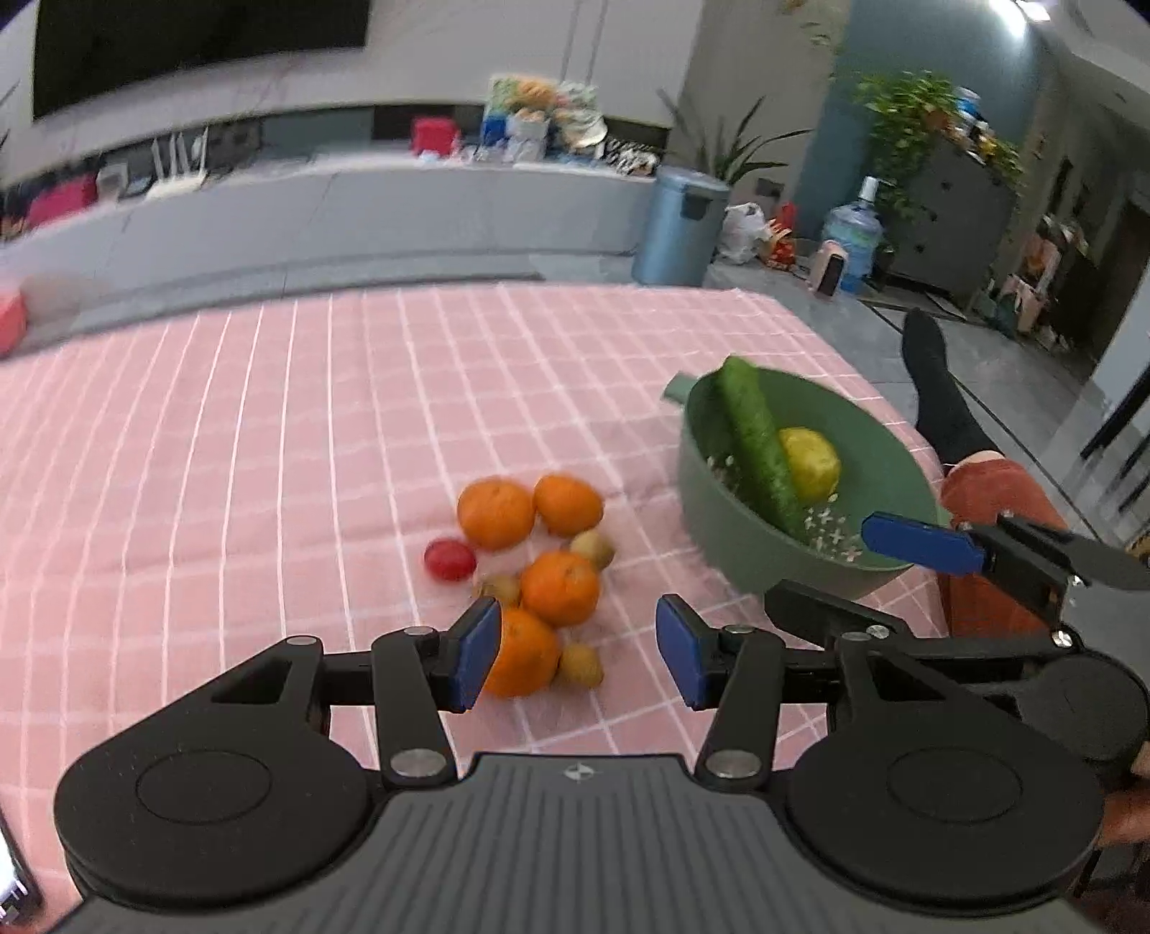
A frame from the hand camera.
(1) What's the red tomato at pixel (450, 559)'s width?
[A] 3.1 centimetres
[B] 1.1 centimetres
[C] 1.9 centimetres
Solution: A
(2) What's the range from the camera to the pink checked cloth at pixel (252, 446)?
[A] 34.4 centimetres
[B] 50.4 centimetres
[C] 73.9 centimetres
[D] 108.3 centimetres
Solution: A
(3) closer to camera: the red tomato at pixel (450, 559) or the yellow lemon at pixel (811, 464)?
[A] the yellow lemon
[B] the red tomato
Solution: B
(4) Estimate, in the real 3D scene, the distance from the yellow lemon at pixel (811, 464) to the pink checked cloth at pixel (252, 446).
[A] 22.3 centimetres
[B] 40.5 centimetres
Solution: B
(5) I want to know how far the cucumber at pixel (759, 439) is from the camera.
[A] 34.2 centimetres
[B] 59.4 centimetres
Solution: A
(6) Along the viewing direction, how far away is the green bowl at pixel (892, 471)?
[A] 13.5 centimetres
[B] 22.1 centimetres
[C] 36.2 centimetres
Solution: C
